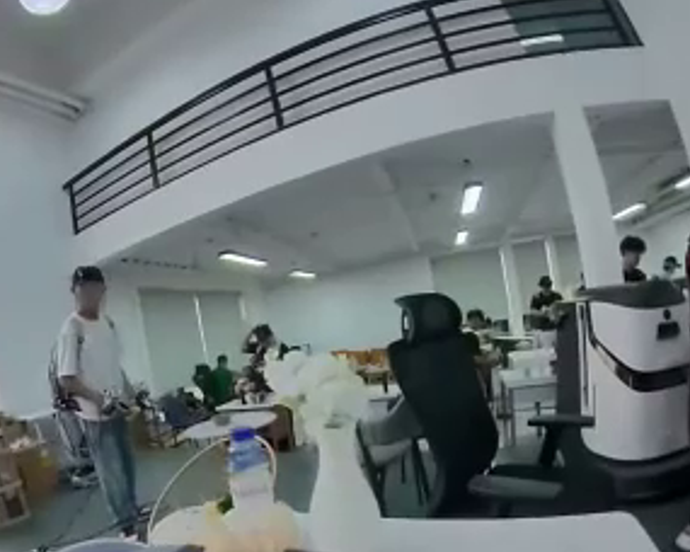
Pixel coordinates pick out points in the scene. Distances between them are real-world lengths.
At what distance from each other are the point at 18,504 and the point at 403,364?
2888 mm

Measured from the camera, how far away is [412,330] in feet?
3.892

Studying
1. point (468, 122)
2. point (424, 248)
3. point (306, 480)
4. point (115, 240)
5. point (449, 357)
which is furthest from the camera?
point (424, 248)

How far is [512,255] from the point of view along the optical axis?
18.810 feet

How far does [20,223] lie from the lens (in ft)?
10.329

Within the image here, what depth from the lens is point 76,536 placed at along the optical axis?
1.460m

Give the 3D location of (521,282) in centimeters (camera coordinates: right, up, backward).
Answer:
(271.0, -1.4, -568.2)

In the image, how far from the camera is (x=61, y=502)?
1919 millimetres

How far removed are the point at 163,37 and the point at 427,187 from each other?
11.027ft

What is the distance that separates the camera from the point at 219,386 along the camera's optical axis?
15.094 ft

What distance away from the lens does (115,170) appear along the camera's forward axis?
11.963 ft

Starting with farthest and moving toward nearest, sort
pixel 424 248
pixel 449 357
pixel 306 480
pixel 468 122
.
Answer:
1. pixel 424 248
2. pixel 468 122
3. pixel 306 480
4. pixel 449 357

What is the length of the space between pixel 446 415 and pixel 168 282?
4857 millimetres

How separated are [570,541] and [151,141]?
13.996ft

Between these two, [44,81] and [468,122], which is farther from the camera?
[44,81]

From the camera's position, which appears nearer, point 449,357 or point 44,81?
point 449,357

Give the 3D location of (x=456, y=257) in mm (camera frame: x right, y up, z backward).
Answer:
(1746, 311, -5965)

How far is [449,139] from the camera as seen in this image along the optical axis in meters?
2.862

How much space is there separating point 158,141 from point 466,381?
366.9 cm

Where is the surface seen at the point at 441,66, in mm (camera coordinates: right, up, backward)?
(823, 1698, -2973)

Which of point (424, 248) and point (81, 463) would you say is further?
point (424, 248)

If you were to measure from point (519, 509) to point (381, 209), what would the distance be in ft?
12.941

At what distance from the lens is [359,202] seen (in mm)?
4168
